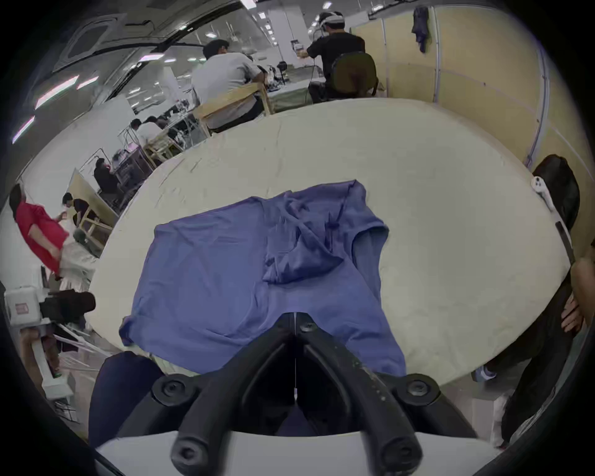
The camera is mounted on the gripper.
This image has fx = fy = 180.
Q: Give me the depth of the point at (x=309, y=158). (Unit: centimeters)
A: Looks like 41.9cm.
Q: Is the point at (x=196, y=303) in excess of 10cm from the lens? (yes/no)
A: Yes
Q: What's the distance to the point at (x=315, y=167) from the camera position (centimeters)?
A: About 38.7cm.
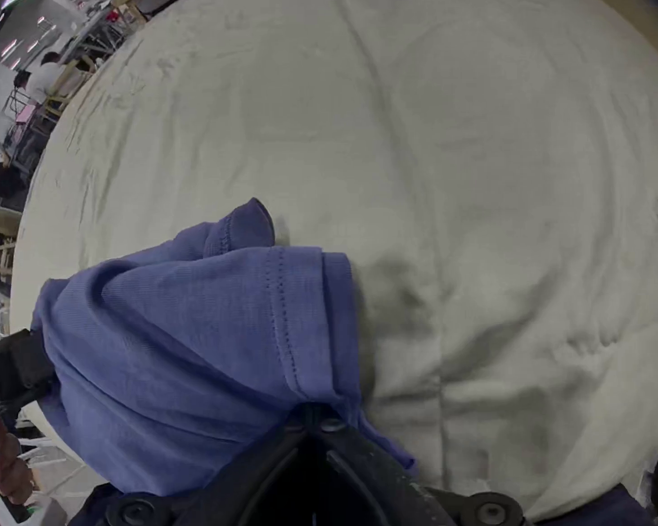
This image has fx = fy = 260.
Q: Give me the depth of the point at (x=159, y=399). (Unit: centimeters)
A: Looks like 7.8cm.
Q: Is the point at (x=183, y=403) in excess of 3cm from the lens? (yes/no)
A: Yes
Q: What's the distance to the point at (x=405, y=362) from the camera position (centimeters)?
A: About 8.7cm.
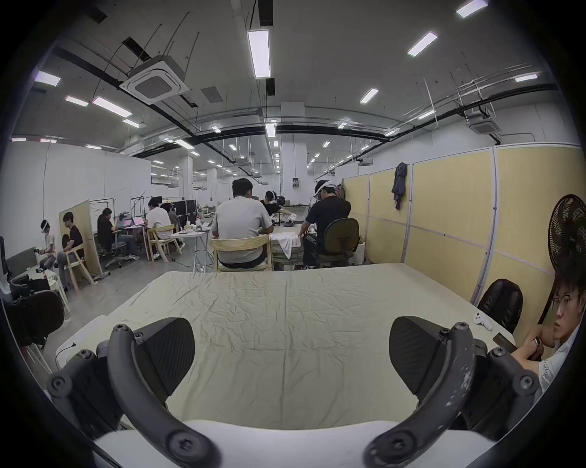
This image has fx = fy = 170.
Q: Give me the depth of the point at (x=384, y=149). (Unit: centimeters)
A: Looks like 717.8cm.
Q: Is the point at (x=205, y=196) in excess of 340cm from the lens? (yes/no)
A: Yes
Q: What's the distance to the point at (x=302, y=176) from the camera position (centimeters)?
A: About 655.9cm.
